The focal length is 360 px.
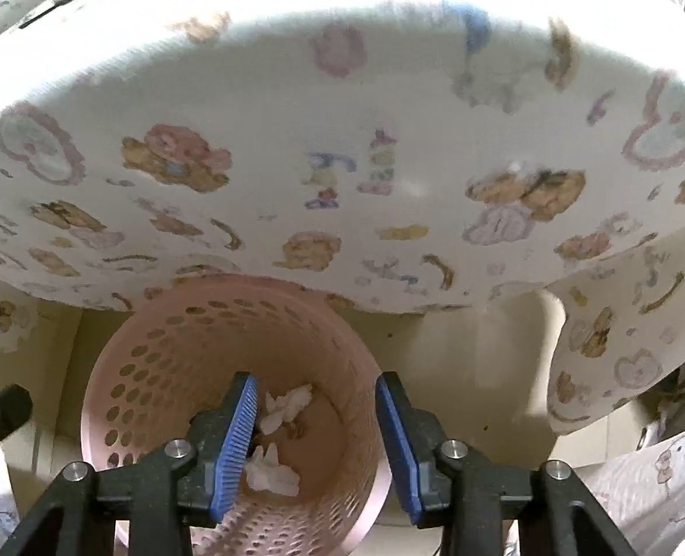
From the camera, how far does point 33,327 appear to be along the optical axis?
12.51 inches

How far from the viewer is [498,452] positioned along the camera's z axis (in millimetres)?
372

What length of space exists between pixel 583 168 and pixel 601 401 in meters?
0.194

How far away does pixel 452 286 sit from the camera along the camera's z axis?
172 mm

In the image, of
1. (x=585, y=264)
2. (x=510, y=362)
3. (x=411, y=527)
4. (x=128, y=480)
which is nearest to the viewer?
(x=128, y=480)

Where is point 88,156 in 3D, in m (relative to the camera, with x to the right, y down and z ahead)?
(-0.066, -0.033, 0.073)

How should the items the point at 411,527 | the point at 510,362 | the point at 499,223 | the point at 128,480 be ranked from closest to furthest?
the point at 128,480, the point at 499,223, the point at 411,527, the point at 510,362

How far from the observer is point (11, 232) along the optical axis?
0.393 feet

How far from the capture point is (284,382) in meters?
0.411

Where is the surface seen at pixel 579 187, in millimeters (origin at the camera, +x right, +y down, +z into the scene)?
(67, -26, 82)

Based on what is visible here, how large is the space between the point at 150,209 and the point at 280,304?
0.540 feet

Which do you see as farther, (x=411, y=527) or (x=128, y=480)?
(x=411, y=527)

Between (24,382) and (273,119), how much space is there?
552mm

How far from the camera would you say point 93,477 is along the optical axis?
5.8cm

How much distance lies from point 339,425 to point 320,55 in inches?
15.94

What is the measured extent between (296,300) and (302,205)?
152mm

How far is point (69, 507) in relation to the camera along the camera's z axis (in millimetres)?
46

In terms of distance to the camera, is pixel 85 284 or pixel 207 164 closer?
pixel 207 164

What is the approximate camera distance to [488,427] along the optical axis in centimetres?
38.5

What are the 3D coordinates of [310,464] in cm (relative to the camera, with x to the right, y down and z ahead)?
(-3.5, 22.1, 38.1)

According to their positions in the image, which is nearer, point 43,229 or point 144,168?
point 144,168

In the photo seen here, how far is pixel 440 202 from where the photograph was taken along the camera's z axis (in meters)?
0.099

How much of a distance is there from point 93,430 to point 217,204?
9.56 inches
